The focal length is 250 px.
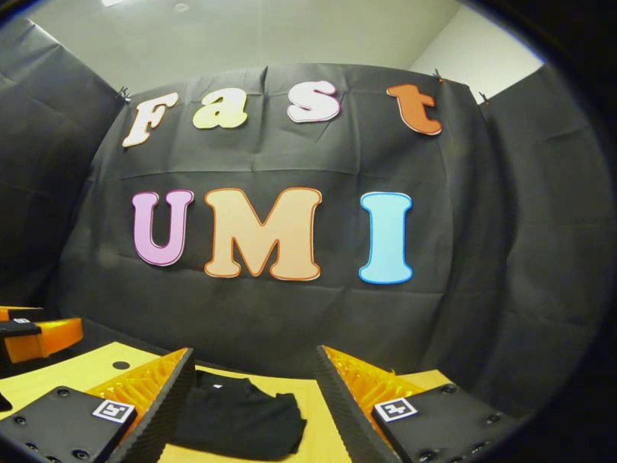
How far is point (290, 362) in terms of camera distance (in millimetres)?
603

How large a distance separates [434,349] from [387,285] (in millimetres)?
281

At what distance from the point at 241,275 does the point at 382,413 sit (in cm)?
64.1

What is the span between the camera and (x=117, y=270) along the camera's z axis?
68.2cm

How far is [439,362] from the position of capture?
59.1cm

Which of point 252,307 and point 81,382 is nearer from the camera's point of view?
point 81,382

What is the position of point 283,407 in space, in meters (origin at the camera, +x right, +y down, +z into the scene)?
(-0.028, 0.416, 0.403)

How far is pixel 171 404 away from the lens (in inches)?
2.83

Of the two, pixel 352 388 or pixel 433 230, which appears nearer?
pixel 352 388

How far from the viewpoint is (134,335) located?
61.5cm

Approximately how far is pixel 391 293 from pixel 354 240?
0.627ft

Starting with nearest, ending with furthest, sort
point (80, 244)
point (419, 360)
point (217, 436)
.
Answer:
point (217, 436) < point (419, 360) < point (80, 244)

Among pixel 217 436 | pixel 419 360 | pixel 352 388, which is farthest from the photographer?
pixel 419 360

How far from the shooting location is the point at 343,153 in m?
0.731

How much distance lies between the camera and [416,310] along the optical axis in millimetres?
624

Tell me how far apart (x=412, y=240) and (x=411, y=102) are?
597 mm

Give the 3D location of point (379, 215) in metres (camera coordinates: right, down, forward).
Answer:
(0.203, -0.056, 0.688)

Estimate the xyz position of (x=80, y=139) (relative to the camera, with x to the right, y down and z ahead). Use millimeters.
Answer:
(-1016, -561, 728)

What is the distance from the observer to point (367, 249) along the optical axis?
0.669 meters

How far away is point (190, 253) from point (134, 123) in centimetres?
77.6

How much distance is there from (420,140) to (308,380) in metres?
0.906

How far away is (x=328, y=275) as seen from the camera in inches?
25.86

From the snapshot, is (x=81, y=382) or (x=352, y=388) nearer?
(x=352, y=388)
